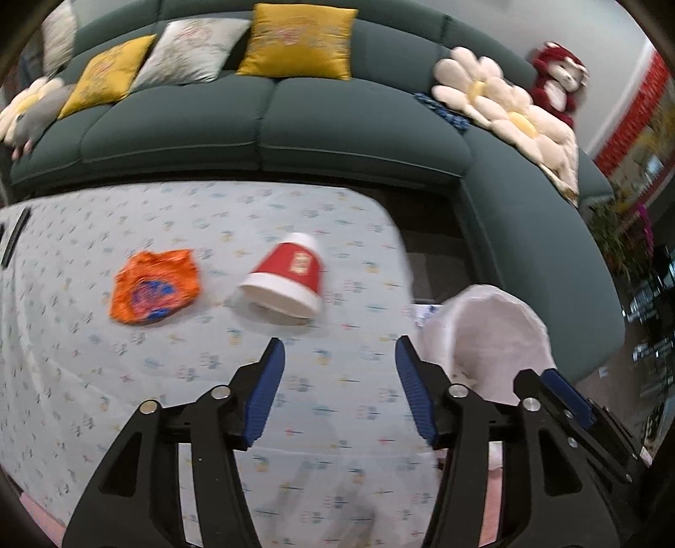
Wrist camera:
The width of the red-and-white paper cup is 8.0 cm.
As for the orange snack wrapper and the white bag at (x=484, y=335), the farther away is the white bag.
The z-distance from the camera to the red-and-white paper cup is 25.4 cm.
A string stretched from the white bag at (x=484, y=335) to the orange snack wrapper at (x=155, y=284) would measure 51.5 cm.
